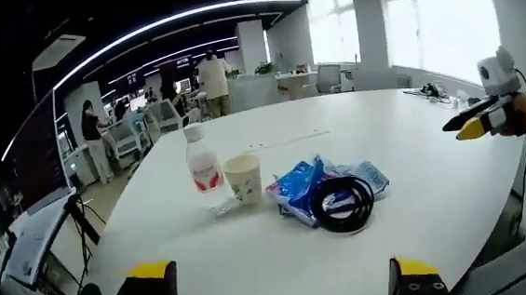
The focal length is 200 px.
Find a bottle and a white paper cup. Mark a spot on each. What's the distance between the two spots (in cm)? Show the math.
Bottle: at (203, 163), depth ≈ 30.7 cm
White paper cup: at (242, 168), depth ≈ 36.4 cm
Gap across the image ≈ 5.7 cm
Depth gap = 36.4 − 30.7 = 5.7 cm
Straight-line distance = √(gap across the image² + depth gap²) = √(5.7² + 5.7²) = 8.1 cm
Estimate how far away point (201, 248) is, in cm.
29.9
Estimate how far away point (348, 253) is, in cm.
25.8
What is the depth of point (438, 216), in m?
0.270
